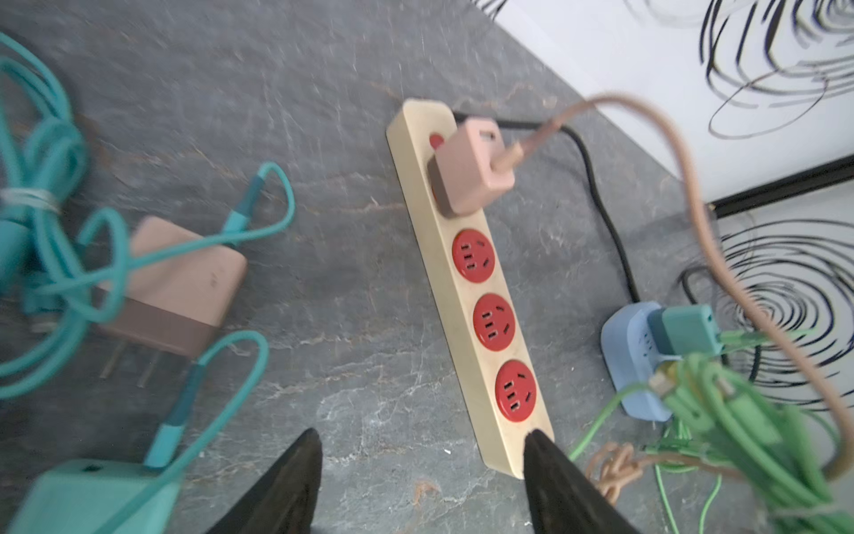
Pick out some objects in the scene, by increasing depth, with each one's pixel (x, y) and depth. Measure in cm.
1. pink charger: [464, 180]; 17.4 cm
2. beige power strip: [501, 439]; 18.9 cm
3. blue power strip: [631, 353]; 28.2 cm
4. teal charger: [681, 330]; 28.5 cm

